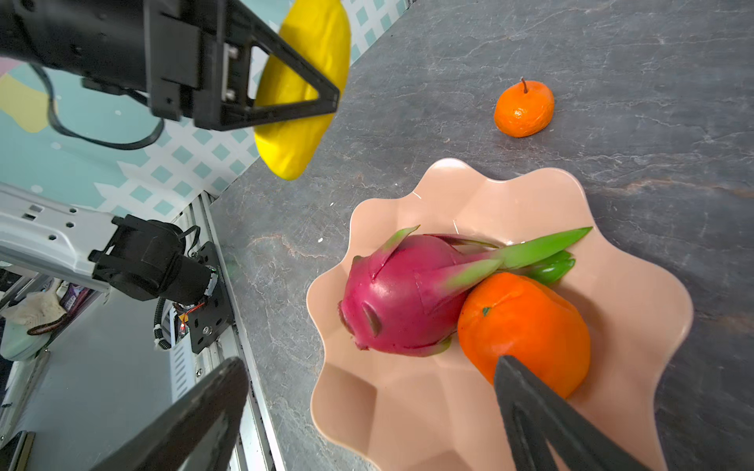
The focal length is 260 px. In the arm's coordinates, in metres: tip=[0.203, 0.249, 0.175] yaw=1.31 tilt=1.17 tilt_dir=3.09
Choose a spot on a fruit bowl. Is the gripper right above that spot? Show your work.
Fruit bowl: at (409, 411)
Where the gripper would land: (453, 409)
Offset right in the picture: about -0.034 m
Offset up in the picture: about 0.000 m
Picture right, in the arm's axes = (cos(yaw), sin(yaw)) = (cos(1.31), sin(1.31)) = (0.258, 0.966)
Picture up, in the arm's axes = (-sin(yaw), cos(yaw)) = (-0.966, 0.258)
Move = offset right * picture right + offset up * picture up = -0.034 * (0.258, 0.966) + 0.000 * (-0.966, 0.258) = (-0.009, -0.033) m
Goal = tip + move = (0.203, 0.249) + (-0.009, -0.033) = (0.194, 0.216) m
Distance to move = sqrt((-0.009)^2 + (-0.033)^2) = 0.034 m
Lined up (within 0.02 m)? 0.034 >= 0.02, so no
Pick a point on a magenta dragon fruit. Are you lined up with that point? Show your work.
Magenta dragon fruit: at (409, 285)
Where the gripper would land: (453, 409)
Offset right in the picture: about -0.001 m
Offset up in the picture: about 0.061 m
Picture right, in the arm's axes = (cos(yaw), sin(yaw)) = (cos(1.31), sin(1.31)) = (0.258, 0.966)
Picture up, in the arm's axes = (-sin(yaw), cos(yaw)) = (-0.966, 0.258)
Move = offset right * picture right + offset up * picture up = -0.001 * (0.258, 0.966) + 0.061 * (-0.966, 0.258) = (-0.059, 0.015) m
Goal = tip + move = (0.203, 0.249) + (-0.059, 0.015) = (0.144, 0.264) m
Distance to move = sqrt((-0.059)^2 + 0.015^2) = 0.061 m
Lined up (within 0.02 m)? 0.061 >= 0.02, so no
